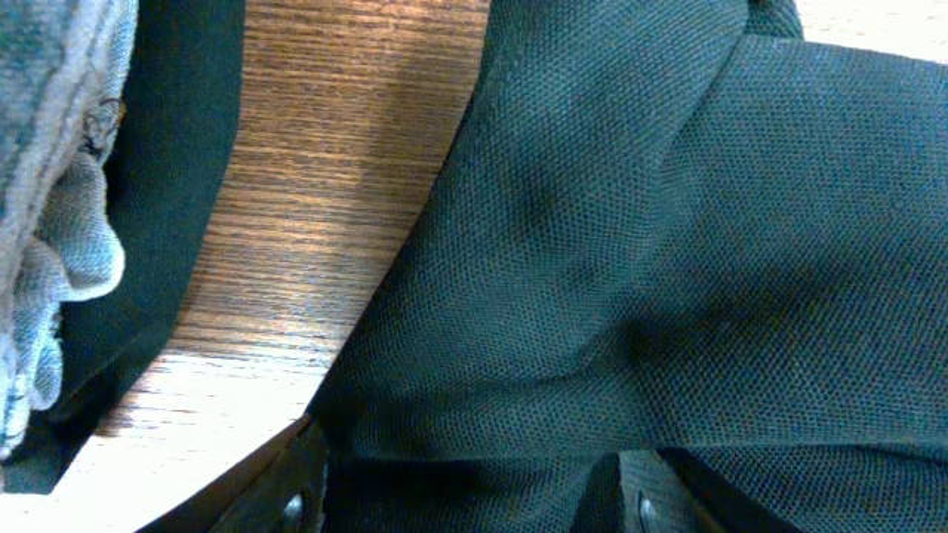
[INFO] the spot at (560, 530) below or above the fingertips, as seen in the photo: Below.
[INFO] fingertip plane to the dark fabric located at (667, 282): 0.013 m.
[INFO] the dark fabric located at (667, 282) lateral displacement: 0.039 m right.
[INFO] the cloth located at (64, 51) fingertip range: 0.083 m.
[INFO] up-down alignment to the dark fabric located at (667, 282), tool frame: 0.028 m up.
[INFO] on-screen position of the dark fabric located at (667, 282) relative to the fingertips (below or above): Above.
